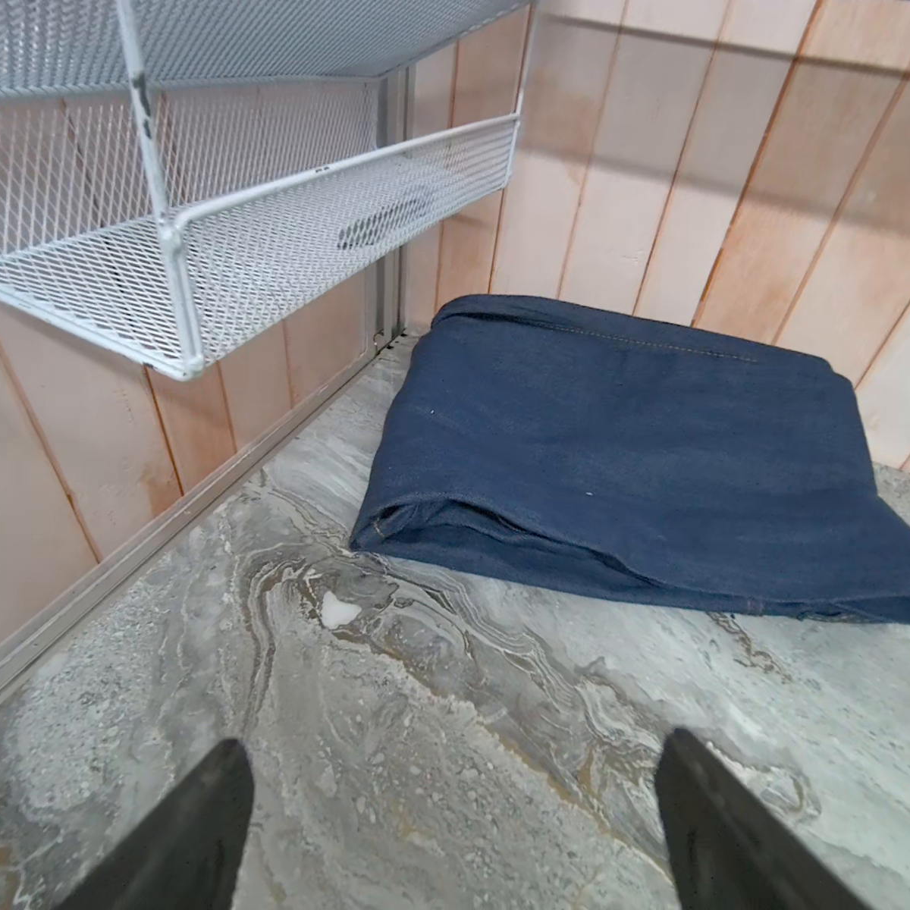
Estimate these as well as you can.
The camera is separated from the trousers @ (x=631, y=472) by 32 cm.
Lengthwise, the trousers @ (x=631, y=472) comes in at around 31 cm.
